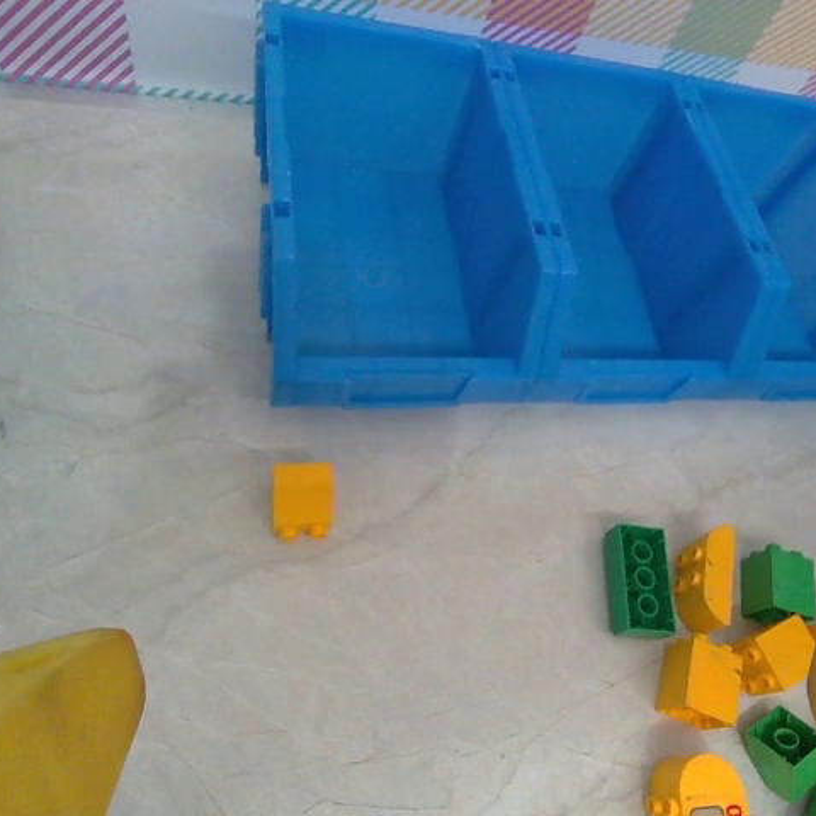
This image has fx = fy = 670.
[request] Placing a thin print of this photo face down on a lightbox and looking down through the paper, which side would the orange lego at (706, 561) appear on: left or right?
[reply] Left.
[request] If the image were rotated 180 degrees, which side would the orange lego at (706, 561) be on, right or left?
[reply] Left.
